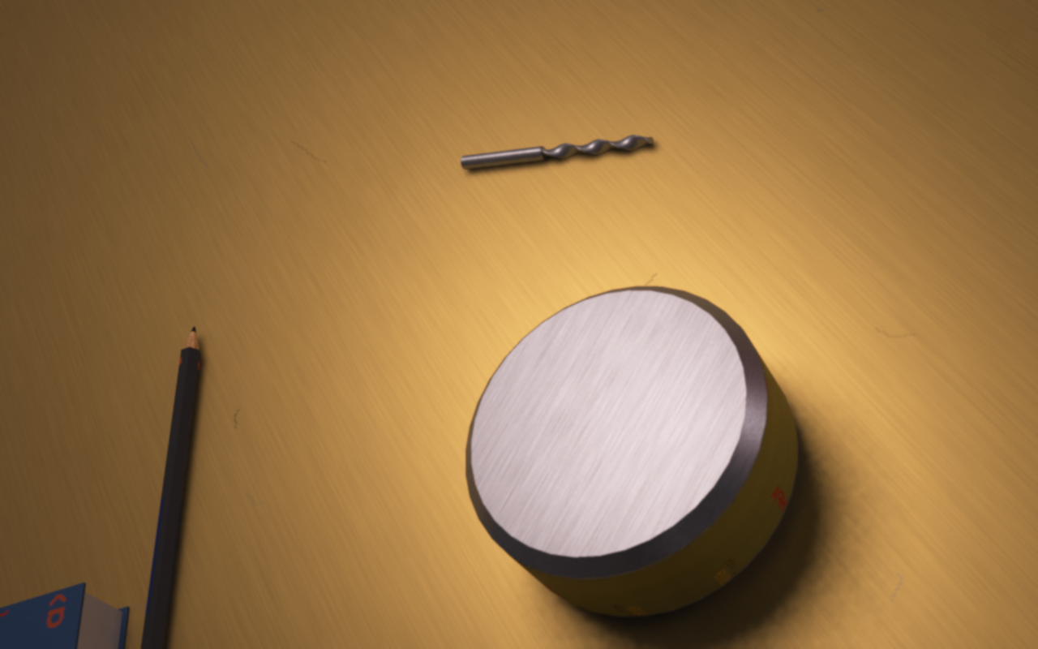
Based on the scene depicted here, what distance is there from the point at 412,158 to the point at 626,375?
0.555ft

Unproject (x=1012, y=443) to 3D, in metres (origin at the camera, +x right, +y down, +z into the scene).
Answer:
(0.122, 0.029, 0.338)

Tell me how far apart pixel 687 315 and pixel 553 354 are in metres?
0.039

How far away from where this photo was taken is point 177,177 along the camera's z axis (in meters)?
0.553

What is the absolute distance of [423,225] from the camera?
0.473 m

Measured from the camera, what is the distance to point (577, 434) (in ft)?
1.162

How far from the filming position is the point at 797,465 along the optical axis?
0.356 m

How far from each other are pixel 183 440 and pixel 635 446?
18.7cm

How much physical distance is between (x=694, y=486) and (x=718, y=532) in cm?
1.3

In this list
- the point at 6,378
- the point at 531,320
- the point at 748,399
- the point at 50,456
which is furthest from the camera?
the point at 6,378

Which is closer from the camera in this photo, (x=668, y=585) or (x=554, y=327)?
(x=668, y=585)

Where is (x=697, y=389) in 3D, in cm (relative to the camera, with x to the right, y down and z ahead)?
(4.5, 1.6, 34.5)

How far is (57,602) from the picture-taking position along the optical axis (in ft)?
1.399

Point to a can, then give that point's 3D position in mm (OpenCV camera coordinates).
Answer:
(632,452), at (29, 32, 344)

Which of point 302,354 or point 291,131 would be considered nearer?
point 302,354

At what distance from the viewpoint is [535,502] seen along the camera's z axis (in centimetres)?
34.9

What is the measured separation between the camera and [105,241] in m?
0.553

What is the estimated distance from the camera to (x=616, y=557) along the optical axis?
331mm
